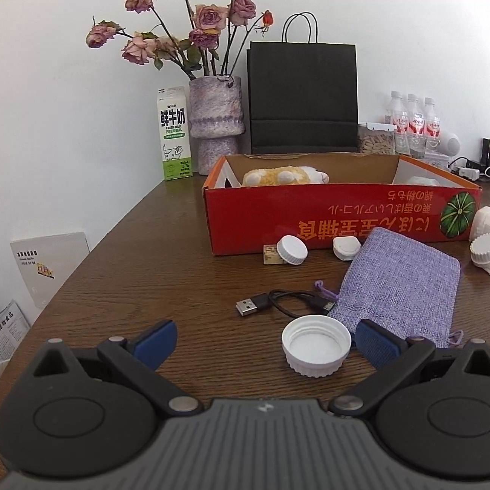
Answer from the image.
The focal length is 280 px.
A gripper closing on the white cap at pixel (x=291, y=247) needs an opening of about 2.9 centimeters.
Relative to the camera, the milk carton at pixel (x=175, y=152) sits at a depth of 63.0 centimeters.
